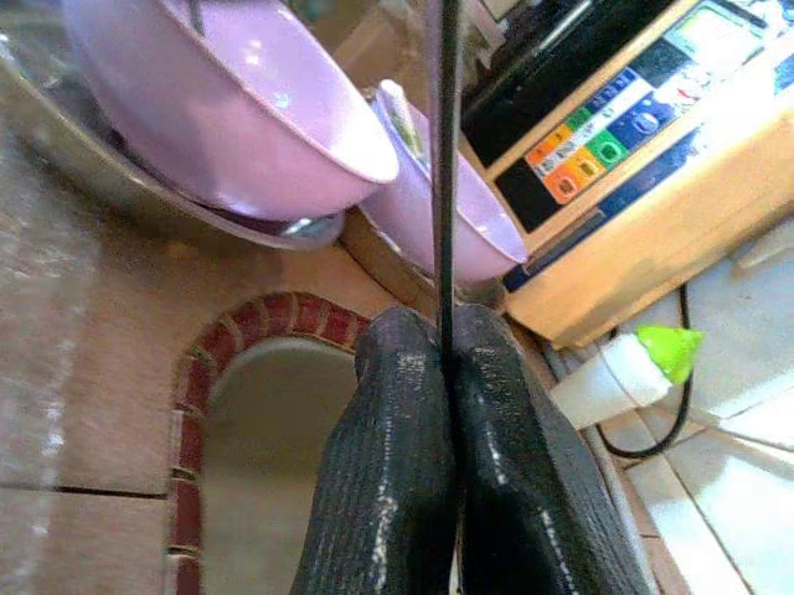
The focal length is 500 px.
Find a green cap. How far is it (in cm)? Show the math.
Pixel: (671, 347)
Endpoints: (665, 376), (670, 327)
Size in the image = √((670 - 665)² + (376 - 327)²) = 49 px
Real size ≈ 3.6 cm
Depth = focal length · real size / size in the image = 500 · 3.6 / 49 = 36.7 cm
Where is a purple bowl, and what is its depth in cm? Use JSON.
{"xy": [243, 112], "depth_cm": 14.6}
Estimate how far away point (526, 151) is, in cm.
40.7
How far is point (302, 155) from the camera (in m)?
0.158
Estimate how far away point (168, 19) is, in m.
0.131
